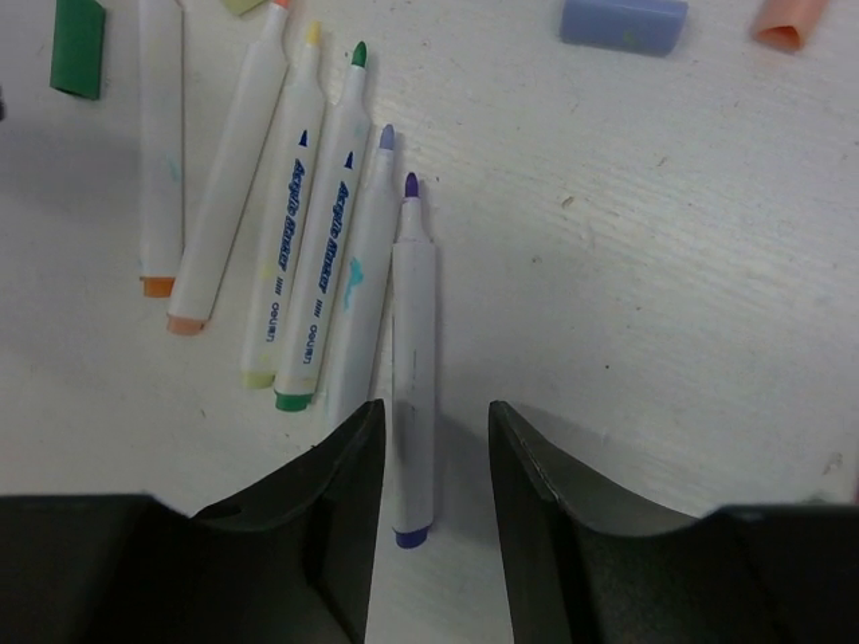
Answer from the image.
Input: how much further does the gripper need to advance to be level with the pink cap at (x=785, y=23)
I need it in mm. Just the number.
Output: 55
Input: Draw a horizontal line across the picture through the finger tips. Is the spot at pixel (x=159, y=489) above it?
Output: no
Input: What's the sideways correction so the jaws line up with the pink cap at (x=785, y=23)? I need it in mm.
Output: right: 84
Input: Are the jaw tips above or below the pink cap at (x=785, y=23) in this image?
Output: below
